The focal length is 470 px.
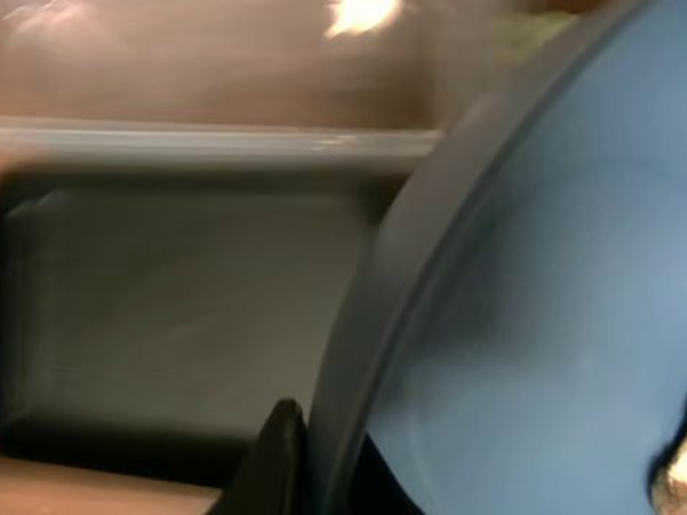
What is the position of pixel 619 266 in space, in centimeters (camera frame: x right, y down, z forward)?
(7.8, 0.3, 13.6)

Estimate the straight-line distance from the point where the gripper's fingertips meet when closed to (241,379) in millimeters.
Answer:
218

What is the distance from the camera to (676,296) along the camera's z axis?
145 mm

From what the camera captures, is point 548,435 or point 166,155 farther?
point 166,155

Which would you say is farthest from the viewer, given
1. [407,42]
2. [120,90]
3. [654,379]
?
[120,90]

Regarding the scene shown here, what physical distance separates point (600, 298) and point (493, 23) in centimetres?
21.5

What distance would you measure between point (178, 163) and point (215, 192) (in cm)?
3.4

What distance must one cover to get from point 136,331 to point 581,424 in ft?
0.887

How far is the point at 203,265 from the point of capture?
30.4 centimetres

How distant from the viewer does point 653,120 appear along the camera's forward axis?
0.128 meters

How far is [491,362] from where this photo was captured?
0.129 m

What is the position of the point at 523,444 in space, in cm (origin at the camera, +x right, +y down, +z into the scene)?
(5.2, 5.4, 13.8)

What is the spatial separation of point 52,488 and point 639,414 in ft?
1.187

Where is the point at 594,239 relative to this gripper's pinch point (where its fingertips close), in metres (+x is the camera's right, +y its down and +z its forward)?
(0.076, -0.039, 0.036)

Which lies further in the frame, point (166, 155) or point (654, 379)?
point (166, 155)

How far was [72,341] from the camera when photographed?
1.036 feet

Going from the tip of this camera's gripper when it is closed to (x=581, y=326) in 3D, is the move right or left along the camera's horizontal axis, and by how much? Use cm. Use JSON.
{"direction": "right", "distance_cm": 7.5}

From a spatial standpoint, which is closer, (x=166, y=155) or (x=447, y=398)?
(x=447, y=398)

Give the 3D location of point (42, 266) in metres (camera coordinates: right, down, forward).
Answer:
(-0.218, 0.007, 0.320)

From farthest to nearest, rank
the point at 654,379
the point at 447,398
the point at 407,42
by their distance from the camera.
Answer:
the point at 407,42
the point at 654,379
the point at 447,398

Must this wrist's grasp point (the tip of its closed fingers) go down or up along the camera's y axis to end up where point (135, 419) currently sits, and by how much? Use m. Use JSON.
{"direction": "down", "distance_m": 0.077}

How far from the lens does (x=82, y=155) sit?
317mm

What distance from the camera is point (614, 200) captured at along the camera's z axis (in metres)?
0.131

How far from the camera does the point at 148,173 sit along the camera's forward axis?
12.23 inches

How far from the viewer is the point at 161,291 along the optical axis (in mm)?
308

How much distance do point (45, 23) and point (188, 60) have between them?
119mm
